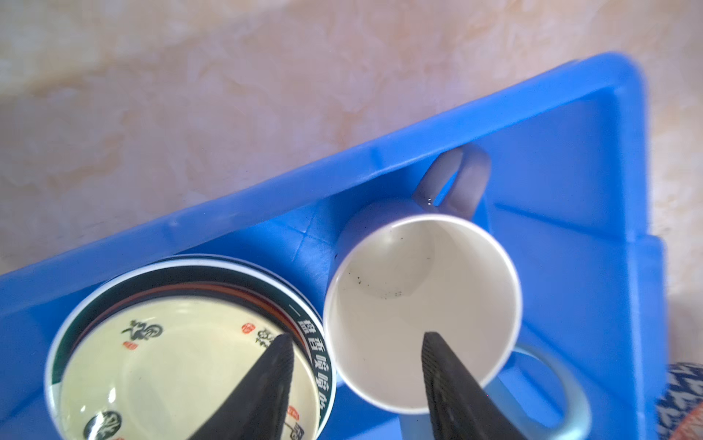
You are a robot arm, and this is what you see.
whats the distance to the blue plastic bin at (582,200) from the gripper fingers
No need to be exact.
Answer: 14 cm.
